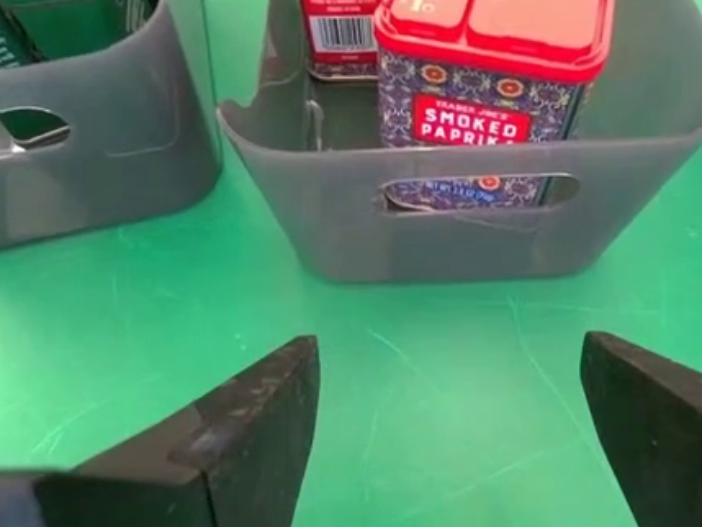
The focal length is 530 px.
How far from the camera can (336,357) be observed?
206 mm

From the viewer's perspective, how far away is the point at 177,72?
0.191 metres

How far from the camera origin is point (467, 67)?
157 mm

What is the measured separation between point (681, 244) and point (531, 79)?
121 mm

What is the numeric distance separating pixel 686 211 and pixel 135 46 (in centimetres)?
22.7

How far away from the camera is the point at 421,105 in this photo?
17.6 cm

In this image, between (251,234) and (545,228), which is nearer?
(545,228)

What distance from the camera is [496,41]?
0.148 meters

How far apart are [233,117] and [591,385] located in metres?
0.119

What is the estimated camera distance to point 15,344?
0.221m

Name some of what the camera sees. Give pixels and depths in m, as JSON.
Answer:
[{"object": "smoked paprika tin", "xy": [480, 126], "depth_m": 0.174}]

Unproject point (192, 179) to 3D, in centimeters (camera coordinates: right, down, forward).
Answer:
(-6.7, -3.6, 23.4)

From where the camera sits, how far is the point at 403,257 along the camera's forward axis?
197 millimetres

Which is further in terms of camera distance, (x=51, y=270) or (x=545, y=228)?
(x=51, y=270)

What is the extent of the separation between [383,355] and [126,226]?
0.131 metres

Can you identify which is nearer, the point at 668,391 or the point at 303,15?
the point at 668,391

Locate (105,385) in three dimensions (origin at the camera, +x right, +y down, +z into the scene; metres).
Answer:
(-0.092, 0.046, 0.208)

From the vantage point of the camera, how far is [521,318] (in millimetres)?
207
